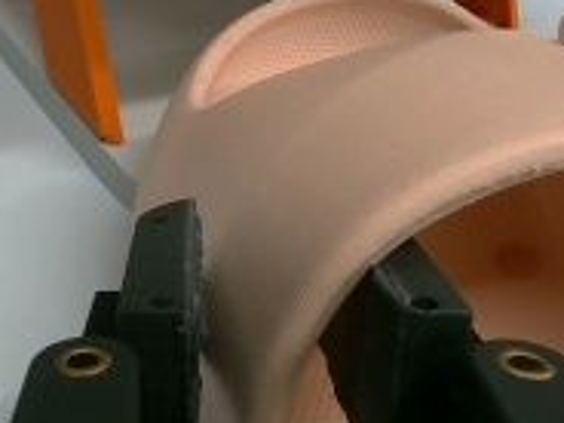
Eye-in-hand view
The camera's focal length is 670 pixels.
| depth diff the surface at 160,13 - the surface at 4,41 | 1.9 inches |
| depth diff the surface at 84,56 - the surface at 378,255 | 4.5 inches |
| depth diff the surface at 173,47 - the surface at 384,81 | 6.5 inches |
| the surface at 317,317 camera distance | 3.0 inches |
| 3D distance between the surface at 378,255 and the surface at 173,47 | 8.0 inches |
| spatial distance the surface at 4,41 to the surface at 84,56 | 2.4 inches |
